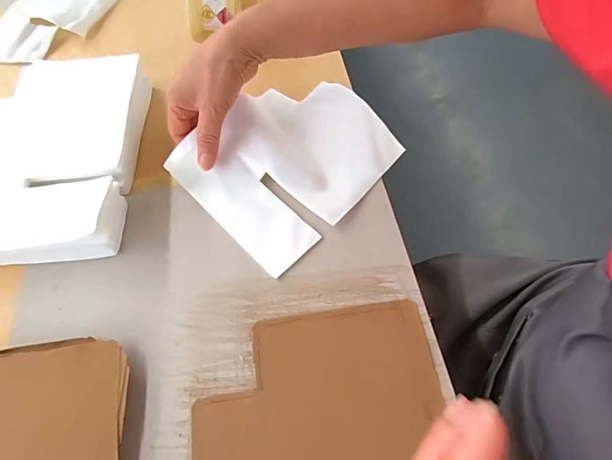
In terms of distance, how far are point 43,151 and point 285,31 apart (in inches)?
10.55

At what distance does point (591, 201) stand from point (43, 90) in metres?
1.421

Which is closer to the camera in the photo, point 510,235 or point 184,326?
point 184,326

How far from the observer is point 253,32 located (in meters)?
0.323

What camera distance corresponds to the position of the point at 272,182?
0.382 meters

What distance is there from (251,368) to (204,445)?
0.065m

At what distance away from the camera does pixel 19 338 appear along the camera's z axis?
1.071 ft

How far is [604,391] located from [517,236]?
1.135m

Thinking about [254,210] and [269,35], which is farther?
[254,210]

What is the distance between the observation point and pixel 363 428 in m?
0.291

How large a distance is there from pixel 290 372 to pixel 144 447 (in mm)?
126

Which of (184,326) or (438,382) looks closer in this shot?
(438,382)

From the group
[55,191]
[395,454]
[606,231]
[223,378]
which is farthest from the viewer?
[606,231]

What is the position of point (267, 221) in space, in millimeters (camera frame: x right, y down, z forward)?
(-39, -9, 374)

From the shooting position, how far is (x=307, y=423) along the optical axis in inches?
11.53

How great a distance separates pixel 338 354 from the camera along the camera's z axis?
0.318m

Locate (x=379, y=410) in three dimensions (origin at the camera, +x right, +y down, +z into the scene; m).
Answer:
(0.057, 0.141, 0.297)

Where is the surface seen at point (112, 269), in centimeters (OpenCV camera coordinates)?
(-18.5, 3.8, 35.3)

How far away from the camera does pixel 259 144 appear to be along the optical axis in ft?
1.265

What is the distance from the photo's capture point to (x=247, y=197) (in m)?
0.386

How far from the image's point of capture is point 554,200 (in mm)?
1225

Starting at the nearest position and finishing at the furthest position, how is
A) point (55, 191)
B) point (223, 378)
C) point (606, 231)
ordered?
point (223, 378)
point (55, 191)
point (606, 231)

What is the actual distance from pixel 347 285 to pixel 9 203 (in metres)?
0.323
